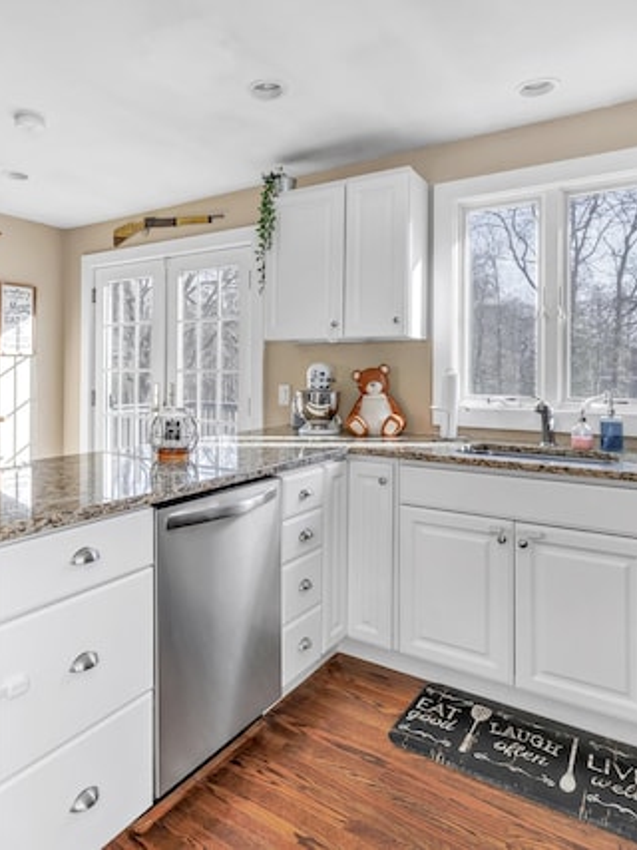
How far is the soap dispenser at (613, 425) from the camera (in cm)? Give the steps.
Endpoints: (610, 391), (610, 453)
True size ≈ 26.1 cm
Size in pixels = 453 − 391 = 62 px
Focal length ≈ 630 px
Distance from the camera = focal length × true size / size in pixels = 630 × 26.1 / 62 = 265.2 cm
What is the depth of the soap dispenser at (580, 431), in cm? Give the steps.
Endpoints: (582, 410), (582, 451)
True size ≈ 17.5 cm
Size in pixels = 451 − 410 = 41 px
Distance from the camera = focal length × true size / size in pixels = 630 × 17.5 / 41 = 268.9 cm
